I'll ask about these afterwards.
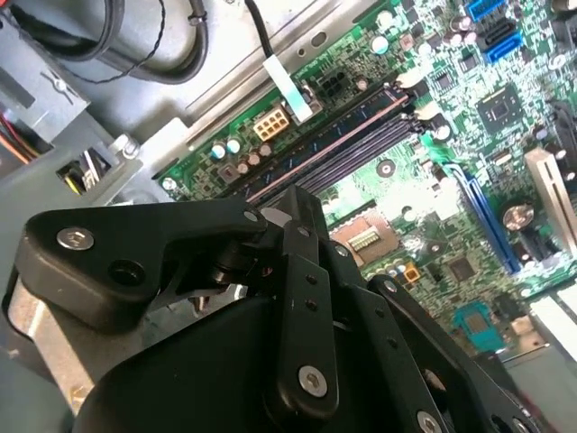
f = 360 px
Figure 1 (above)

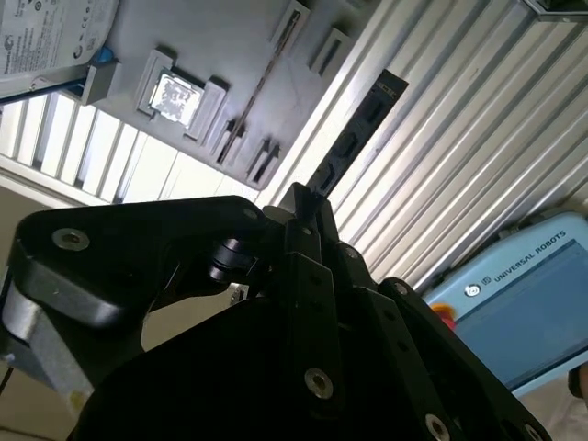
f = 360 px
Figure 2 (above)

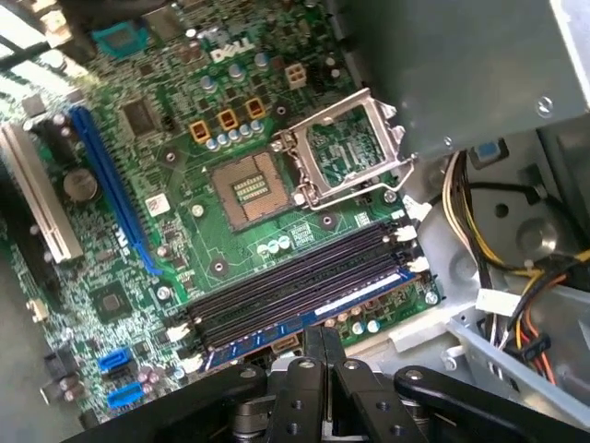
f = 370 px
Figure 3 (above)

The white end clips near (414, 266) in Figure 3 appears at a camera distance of 0.219 meters.
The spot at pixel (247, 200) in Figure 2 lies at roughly 0.117 meters from the camera.
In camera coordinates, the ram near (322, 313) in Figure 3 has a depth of 0.207 meters.
